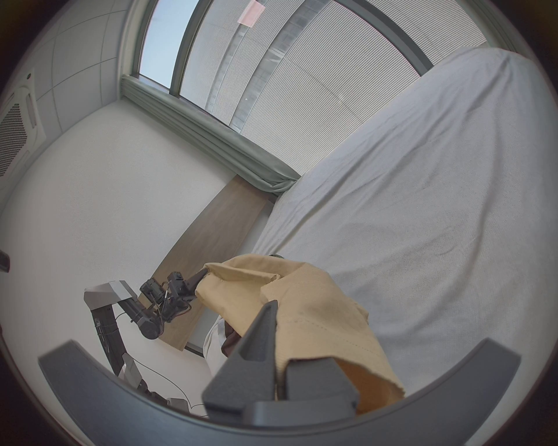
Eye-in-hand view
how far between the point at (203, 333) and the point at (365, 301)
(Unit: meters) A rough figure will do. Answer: 0.97
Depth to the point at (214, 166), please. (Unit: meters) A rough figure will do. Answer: 1.34
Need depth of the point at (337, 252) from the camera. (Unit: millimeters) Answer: 365
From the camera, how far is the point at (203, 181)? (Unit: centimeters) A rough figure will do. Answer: 123
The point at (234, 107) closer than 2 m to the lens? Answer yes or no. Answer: Yes
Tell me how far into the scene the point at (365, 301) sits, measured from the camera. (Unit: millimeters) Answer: 225
